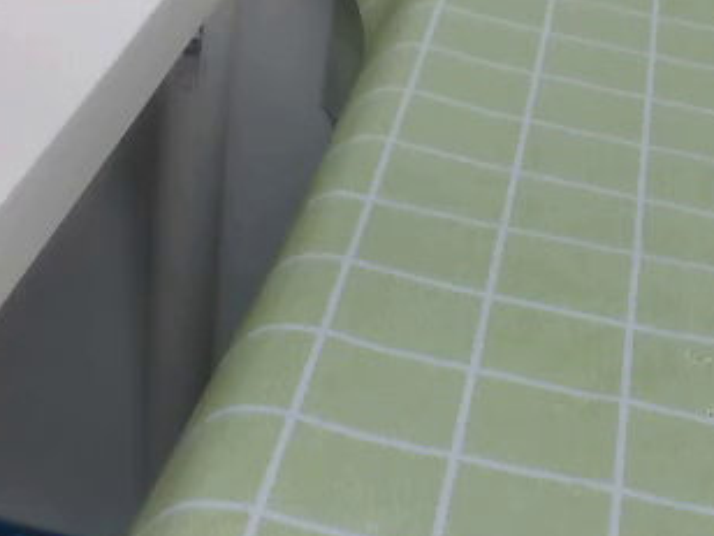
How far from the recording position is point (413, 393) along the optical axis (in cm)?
42.6

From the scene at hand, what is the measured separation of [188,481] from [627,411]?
13.8 centimetres

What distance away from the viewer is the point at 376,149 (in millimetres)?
537

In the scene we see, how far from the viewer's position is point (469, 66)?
0.60 m

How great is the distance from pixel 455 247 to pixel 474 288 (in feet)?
0.08

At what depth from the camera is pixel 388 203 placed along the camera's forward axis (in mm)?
509

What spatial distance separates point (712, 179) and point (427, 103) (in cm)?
11.8

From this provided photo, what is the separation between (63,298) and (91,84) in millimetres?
441

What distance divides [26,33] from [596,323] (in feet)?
0.73

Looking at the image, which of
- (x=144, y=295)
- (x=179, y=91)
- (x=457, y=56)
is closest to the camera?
(x=457, y=56)

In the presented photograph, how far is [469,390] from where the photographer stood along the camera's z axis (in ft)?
1.41

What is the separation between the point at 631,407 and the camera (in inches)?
17.01

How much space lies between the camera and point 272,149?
88.5 cm

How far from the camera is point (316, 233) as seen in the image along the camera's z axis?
0.49 m

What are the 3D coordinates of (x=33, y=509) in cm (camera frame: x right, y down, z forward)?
(-23.5, 17.7, 103.5)

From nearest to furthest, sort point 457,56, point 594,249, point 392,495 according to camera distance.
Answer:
point 392,495
point 594,249
point 457,56

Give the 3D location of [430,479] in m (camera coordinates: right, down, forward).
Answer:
(0.021, 0.060, 0.395)

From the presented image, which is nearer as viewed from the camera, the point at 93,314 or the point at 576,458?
the point at 576,458

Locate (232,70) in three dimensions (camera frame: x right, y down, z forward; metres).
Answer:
(-0.072, -0.115, 0.845)

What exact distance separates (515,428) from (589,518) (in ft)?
0.14

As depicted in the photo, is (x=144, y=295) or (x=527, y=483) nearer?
(x=527, y=483)

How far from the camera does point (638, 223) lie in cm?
51.7

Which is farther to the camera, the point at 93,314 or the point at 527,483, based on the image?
the point at 93,314
